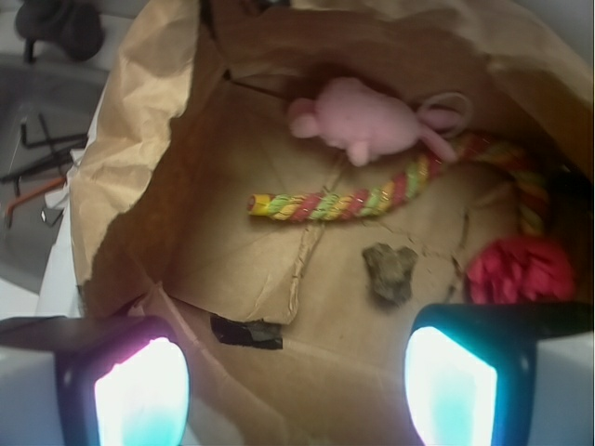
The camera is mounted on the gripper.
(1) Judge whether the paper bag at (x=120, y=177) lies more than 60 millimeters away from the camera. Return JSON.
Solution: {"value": true}
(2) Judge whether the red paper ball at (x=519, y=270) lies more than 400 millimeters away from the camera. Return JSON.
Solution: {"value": false}
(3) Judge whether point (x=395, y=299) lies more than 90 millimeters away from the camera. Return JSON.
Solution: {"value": true}
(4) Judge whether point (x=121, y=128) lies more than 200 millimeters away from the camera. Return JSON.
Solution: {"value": false}
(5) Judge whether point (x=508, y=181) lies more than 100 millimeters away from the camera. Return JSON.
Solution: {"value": true}
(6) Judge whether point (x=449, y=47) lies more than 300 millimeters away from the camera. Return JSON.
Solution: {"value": false}
